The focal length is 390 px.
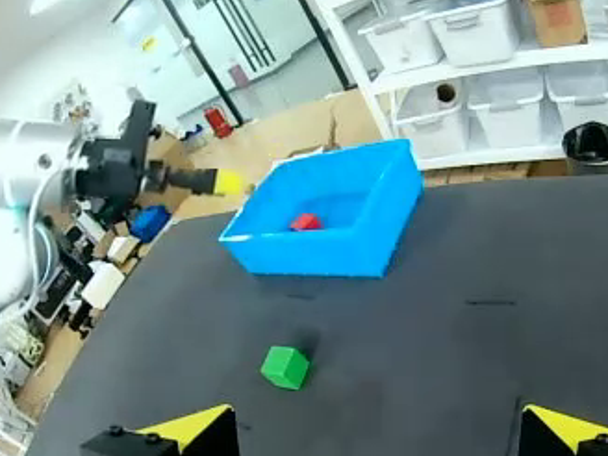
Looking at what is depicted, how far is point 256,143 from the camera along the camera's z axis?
353.2 cm

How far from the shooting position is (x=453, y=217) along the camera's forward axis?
0.416m

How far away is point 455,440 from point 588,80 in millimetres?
1513

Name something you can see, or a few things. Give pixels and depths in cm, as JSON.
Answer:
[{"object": "green cube", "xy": [284, 367], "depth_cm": 34.4}]

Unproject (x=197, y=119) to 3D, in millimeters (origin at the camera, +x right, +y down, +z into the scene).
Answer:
(-1317, -1302, 4495)

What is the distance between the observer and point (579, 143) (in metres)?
1.111

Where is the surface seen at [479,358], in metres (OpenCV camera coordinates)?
(0.136, 0.103, 0.274)

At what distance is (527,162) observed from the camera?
4.639ft

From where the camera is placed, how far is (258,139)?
142.20 inches

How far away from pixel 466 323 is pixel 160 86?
473.4 centimetres

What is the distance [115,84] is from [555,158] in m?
4.771

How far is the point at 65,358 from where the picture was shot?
9.130 ft

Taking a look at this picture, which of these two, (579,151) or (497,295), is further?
(579,151)

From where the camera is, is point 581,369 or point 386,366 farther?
point 386,366

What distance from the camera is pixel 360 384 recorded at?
31.9 cm

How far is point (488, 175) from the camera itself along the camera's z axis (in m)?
1.491

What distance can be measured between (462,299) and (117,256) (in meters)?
3.375

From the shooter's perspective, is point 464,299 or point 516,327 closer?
point 516,327
